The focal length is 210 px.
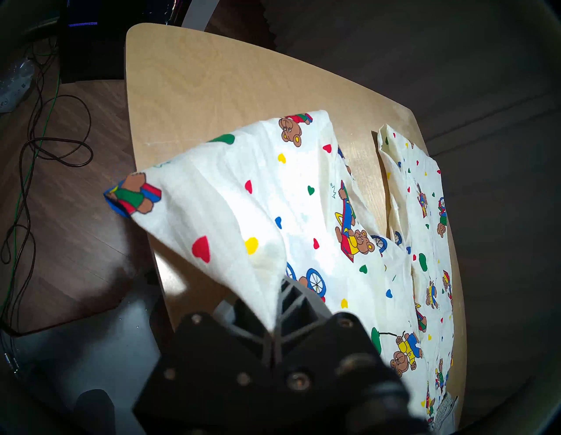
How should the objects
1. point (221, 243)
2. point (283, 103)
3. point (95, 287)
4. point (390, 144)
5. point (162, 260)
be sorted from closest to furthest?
1. point (221, 243)
2. point (162, 260)
3. point (283, 103)
4. point (390, 144)
5. point (95, 287)

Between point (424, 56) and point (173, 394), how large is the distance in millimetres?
1216

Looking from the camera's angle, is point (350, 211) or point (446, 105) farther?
point (446, 105)

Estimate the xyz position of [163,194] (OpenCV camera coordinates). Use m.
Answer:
(-0.050, -0.010, 0.092)

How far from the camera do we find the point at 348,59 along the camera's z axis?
40.08 inches

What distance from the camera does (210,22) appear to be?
117.6 cm

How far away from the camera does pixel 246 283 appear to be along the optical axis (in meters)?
0.090

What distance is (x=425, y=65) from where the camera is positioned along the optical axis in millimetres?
762

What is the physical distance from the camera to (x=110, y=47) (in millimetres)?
624

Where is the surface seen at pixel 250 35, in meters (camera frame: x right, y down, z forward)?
(-0.183, -1.288, 1.354)

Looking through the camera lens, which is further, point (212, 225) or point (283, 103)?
point (283, 103)

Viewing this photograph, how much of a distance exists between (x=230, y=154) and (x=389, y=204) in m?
0.245

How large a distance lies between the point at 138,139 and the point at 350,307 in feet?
0.636

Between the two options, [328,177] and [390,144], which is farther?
[390,144]

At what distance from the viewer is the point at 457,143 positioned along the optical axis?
0.771 meters

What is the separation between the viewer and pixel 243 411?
0.139 feet

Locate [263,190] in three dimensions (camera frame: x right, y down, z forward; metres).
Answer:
(-0.008, -0.017, 0.138)

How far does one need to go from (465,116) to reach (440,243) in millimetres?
748

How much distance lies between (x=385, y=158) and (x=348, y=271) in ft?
0.627

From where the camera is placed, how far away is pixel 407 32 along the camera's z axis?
2.508ft

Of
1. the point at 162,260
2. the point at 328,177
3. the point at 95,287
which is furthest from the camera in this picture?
the point at 95,287

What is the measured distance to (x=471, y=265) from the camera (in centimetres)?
80.4

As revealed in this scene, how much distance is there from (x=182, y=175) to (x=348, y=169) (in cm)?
18.2
